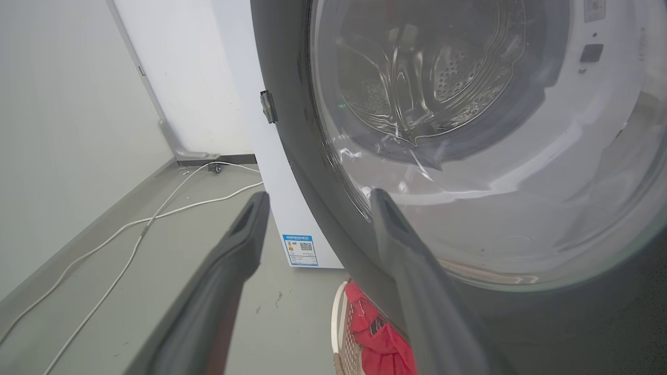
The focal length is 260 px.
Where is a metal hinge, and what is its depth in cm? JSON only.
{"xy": [264, 95], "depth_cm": 36.3}
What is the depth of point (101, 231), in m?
0.859
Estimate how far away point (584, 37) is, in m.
0.309
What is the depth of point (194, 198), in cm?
101.0
